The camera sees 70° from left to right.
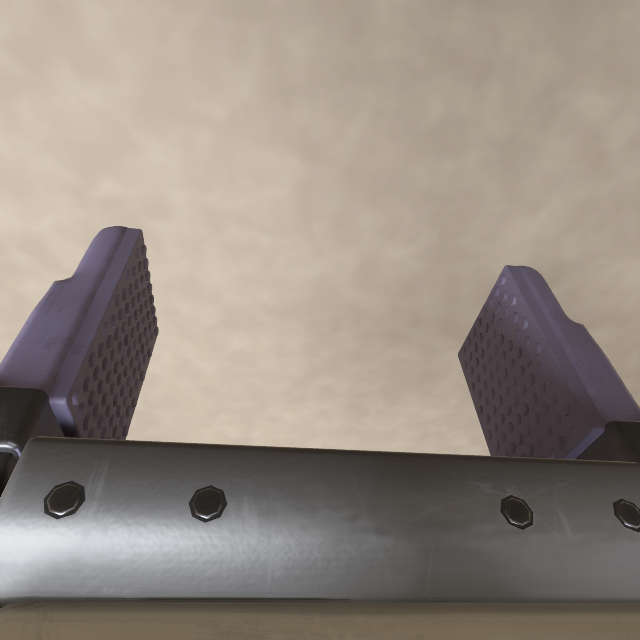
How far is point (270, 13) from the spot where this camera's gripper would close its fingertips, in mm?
333

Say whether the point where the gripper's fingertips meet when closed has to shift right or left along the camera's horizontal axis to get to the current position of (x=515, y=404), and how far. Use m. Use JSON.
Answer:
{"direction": "right", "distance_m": 0.048}

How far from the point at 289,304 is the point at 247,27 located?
305 mm

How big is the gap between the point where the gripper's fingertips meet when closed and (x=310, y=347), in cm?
51.1

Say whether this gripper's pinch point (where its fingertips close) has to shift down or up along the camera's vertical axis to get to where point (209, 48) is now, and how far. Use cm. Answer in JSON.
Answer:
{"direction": "up", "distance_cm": 22.0}

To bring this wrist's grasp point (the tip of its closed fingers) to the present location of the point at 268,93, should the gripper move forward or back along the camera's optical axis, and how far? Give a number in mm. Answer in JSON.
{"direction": "forward", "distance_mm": 272}

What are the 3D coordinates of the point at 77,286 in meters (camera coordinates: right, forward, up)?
(-0.050, 0.094, 0.007)

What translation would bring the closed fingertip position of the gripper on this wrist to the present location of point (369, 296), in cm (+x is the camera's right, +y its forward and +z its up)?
(6.2, 44.5, 2.4)

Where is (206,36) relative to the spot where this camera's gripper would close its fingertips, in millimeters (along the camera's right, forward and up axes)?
(-93, 239, 226)

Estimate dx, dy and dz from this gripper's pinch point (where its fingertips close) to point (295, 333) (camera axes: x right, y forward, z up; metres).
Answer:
(-0.034, 0.488, -0.024)

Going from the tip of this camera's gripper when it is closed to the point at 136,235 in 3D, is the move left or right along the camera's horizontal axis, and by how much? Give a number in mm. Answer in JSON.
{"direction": "left", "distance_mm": 45}

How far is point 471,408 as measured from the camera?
2.495 ft

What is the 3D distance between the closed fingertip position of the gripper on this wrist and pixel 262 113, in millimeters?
342

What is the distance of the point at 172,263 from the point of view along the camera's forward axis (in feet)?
1.74

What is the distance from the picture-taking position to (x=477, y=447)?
852 mm

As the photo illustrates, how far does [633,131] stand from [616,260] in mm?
166

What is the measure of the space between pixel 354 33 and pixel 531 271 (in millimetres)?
336

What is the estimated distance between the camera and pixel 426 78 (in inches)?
15.69

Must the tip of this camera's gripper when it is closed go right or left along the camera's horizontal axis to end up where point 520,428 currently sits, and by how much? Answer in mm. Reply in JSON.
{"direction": "right", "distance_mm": 48}

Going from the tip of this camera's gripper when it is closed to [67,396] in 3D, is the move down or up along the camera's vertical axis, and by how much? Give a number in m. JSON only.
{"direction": "down", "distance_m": 0.019}
